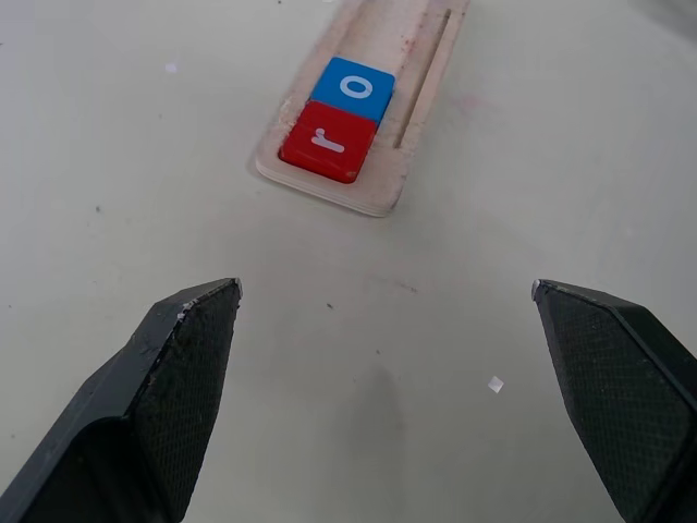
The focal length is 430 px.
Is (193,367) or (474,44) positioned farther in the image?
(474,44)

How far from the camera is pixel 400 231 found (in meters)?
0.171

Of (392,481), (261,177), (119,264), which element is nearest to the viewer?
(392,481)

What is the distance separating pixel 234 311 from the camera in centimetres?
10.0

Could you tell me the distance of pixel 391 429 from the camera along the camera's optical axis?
13.5 centimetres

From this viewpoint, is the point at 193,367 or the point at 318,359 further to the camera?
the point at 318,359

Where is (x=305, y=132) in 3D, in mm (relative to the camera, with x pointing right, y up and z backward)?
(-18, 54, -179)

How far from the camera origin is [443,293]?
16.1 centimetres

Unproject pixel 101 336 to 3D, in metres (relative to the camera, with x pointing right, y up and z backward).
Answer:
(-0.080, -0.024, -0.138)

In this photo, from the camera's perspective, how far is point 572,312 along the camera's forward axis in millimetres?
86

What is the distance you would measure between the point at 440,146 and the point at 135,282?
0.136 metres

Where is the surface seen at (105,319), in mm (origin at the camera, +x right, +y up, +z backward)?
(-80, -19, -140)

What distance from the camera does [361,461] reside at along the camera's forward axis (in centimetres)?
12.9

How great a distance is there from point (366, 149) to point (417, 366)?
9.0cm

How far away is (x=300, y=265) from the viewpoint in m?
0.159

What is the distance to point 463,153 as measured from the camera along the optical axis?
0.625 ft

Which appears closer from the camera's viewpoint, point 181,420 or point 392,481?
point 181,420

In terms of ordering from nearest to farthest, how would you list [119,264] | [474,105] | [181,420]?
[181,420] → [119,264] → [474,105]

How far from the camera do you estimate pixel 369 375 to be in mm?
143

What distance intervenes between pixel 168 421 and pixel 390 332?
0.096 meters

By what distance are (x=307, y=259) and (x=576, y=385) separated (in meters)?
0.101

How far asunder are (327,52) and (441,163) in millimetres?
83

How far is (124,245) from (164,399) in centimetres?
10.7
